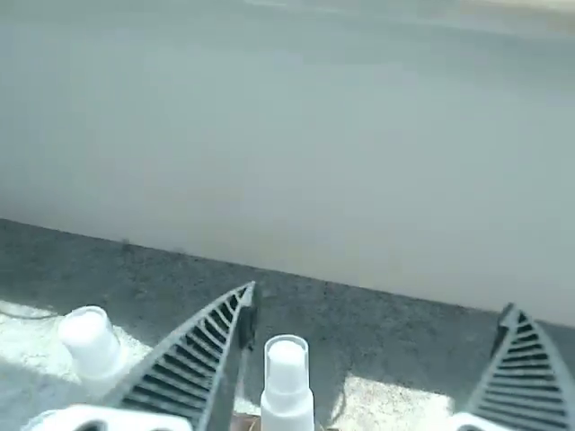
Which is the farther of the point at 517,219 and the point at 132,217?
the point at 132,217

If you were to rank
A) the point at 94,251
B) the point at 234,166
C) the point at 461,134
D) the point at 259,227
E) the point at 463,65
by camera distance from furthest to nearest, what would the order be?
the point at 94,251 > the point at 259,227 > the point at 234,166 > the point at 461,134 > the point at 463,65

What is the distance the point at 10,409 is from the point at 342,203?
0.929ft

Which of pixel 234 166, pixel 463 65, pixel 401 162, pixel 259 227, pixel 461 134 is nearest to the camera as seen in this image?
pixel 463 65

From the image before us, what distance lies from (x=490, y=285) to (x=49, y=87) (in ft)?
1.361

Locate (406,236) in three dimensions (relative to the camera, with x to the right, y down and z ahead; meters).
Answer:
(0.094, 0.018, 0.350)

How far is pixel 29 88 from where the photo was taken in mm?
344

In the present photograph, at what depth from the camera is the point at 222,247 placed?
0.400 m

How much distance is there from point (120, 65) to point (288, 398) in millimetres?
280

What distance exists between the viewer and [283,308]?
0.362 metres

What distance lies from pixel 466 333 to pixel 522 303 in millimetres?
60

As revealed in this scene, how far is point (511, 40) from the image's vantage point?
0.251m

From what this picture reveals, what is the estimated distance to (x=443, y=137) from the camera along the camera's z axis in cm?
29.5

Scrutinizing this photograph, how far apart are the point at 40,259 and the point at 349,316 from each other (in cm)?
29.9

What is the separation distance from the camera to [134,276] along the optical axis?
0.383 meters

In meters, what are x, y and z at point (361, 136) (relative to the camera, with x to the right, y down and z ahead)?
(0.048, -0.061, 0.308)

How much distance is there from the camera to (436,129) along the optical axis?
0.961 feet

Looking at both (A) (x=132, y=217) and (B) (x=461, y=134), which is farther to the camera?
(A) (x=132, y=217)

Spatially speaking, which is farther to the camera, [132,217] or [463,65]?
[132,217]

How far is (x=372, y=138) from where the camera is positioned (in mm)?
307

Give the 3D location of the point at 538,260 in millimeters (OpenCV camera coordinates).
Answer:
(199, 37, 336)

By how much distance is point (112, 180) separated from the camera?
381 mm

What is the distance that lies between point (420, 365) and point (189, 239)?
0.787ft
